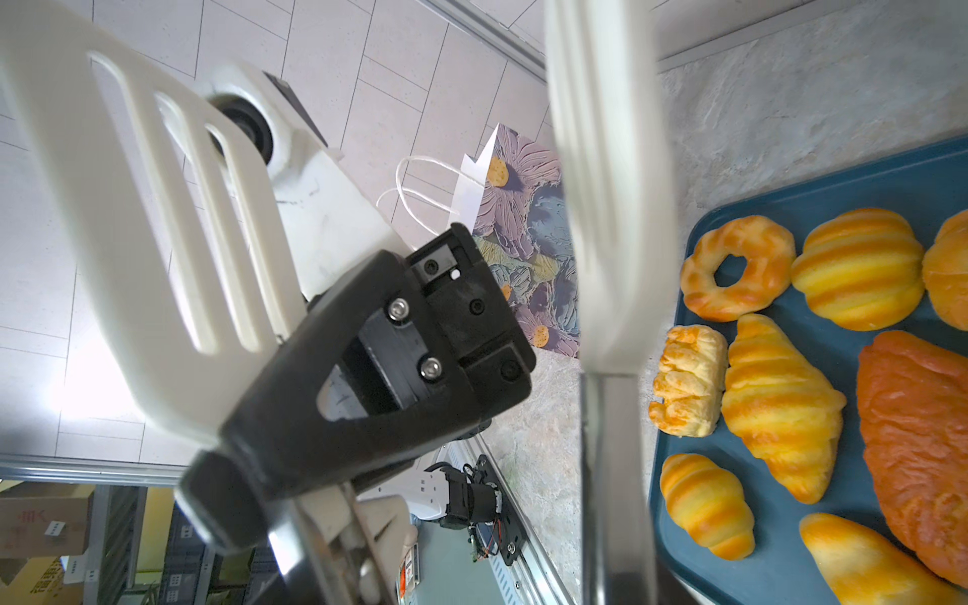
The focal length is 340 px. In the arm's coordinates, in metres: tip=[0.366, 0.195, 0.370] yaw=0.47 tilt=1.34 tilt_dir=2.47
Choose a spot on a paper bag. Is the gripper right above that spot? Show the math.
Paper bag: pixel (524, 230)
Going straight down, the gripper lands at: (897, 558)
Gap right in the image ≈ -0.093 m
Gap up in the image ≈ 0.291 m
Image right, in the arm's axes = (cos(yaw), sin(yaw)) = (cos(0.47), sin(0.47)) = (0.892, 0.453)
Image up, in the arm's axes = (-sin(yaw), cos(yaw)) = (-0.453, 0.892)
Move = gap right × image right + gap up × image up = -0.093 × (0.892, 0.453) + 0.291 × (-0.453, 0.892) = (-0.215, 0.217) m
Goal = tip + move = (0.366, 0.195) + (-0.215, 0.217) = (0.151, 0.412) m
Length of the move = √((-0.215)² + 0.217²) = 0.305 m
Lined up (within 0.02 m)? 0.305 ≥ 0.02, so no
